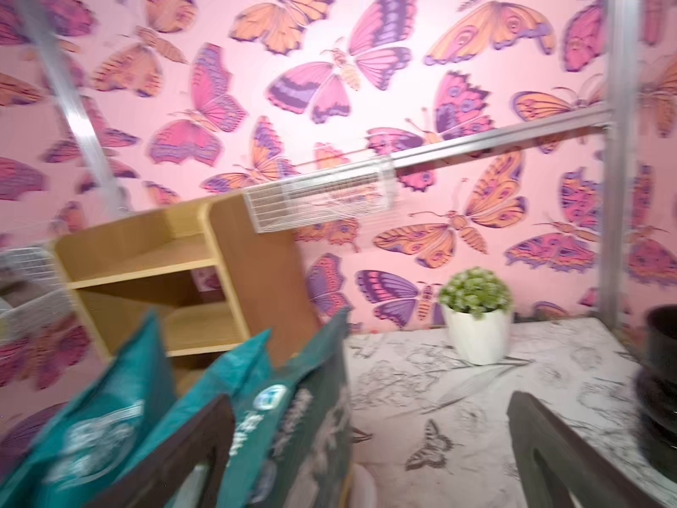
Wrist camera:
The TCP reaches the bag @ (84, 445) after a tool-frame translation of 23.5 cm to the left, 14.8 cm down and 7.6 cm forward.
